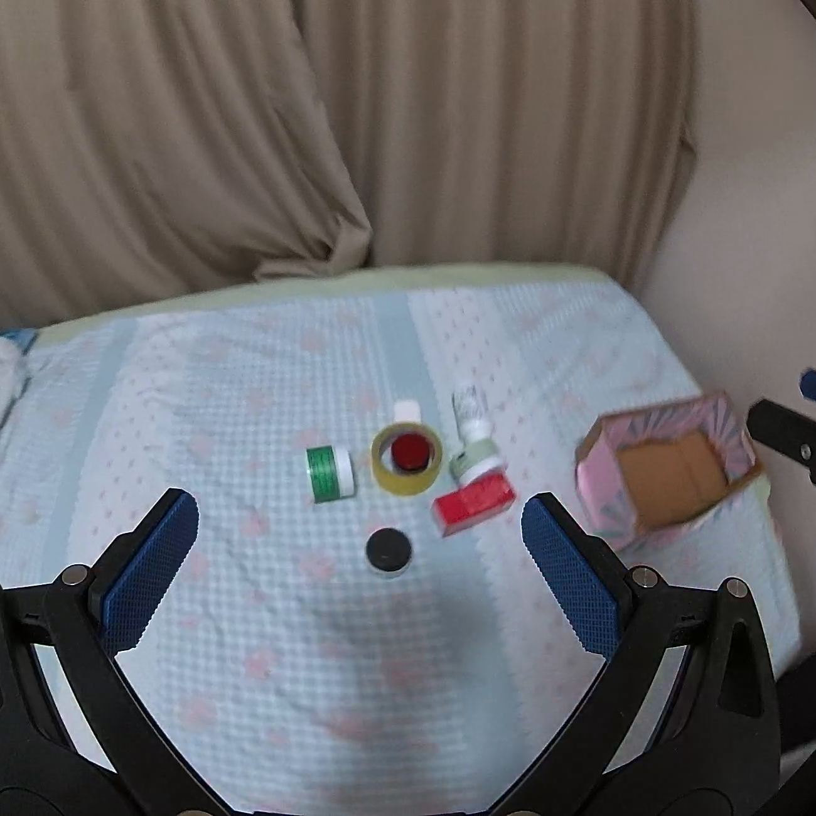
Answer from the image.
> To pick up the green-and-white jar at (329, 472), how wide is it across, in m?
0.058
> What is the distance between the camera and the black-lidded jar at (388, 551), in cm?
41.0
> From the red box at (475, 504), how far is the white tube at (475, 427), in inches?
4.7
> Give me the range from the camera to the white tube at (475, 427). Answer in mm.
526
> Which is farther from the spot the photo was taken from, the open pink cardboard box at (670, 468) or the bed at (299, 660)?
open pink cardboard box
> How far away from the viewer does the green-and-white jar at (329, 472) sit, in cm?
46.1
